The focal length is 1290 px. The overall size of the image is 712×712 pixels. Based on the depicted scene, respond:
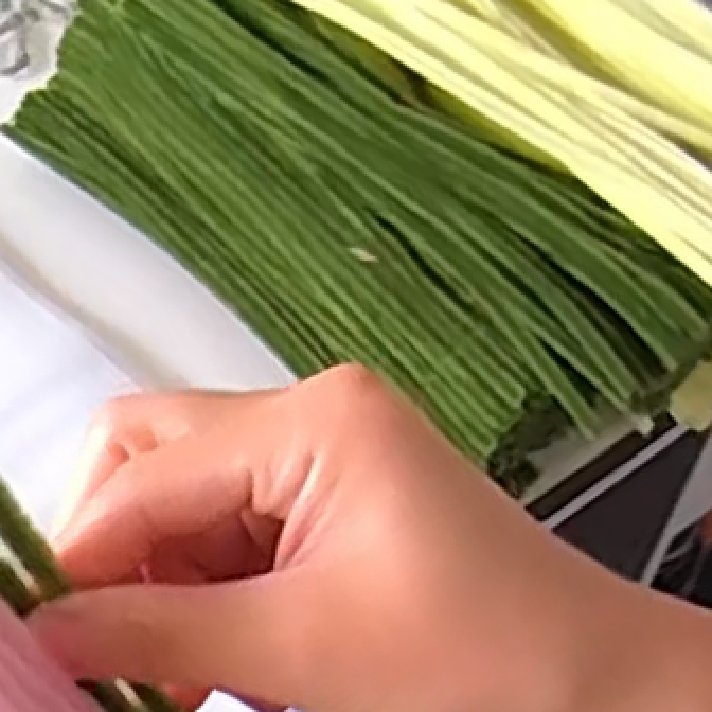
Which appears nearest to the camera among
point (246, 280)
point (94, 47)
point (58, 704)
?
point (58, 704)

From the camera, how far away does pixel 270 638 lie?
21.9 cm

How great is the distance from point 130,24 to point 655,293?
26.7 cm

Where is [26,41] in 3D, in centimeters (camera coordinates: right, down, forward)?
(-17.6, -16.8, 68.9)

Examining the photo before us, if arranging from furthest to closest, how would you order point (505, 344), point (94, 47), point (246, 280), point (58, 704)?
point (94, 47), point (246, 280), point (505, 344), point (58, 704)

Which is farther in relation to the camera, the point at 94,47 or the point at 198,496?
the point at 94,47

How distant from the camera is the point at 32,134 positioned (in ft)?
2.008

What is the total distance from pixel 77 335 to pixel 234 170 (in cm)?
9.9

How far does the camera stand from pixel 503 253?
490 mm

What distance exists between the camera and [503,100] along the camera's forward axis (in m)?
0.531

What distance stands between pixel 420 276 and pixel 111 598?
300 millimetres

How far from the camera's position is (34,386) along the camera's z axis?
531 millimetres

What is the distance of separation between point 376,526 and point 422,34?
36.8cm

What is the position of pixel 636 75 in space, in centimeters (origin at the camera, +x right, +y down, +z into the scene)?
(12.1, -12.1, 57.7)

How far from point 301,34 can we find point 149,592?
37.0 cm

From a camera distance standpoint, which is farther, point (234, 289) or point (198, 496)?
point (234, 289)

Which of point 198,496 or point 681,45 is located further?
point 681,45

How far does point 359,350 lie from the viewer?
0.519 m

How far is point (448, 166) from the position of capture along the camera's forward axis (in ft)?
1.670

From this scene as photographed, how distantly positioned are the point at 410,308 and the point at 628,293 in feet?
0.279

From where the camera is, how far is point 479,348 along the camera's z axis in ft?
1.604

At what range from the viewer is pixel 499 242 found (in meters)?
0.492

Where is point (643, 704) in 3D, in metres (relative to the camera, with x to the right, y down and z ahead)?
(0.051, 0.062, 0.231)
